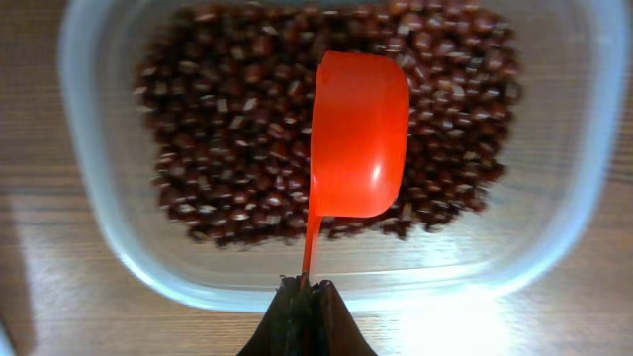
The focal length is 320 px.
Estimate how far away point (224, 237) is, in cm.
13.0
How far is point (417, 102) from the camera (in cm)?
12.4
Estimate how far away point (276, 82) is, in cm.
11.7
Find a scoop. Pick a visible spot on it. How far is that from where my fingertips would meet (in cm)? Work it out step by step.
Where the fingertips would meet: pixel (313, 295), depth ≈ 9.5 cm
Scoop: pixel (361, 95), depth ≈ 9.6 cm
Ahead = object depth - fingertip depth = 9.6 - 9.5 = 0.1 cm
Right of the fingertips ≈ 1.4 cm
Down from the fingertips ≈ -5.9 cm
Total distance = √(ahead² + right² + down²) = √(0.1² + 1.4² + (-5.9)²) = 6.1 cm
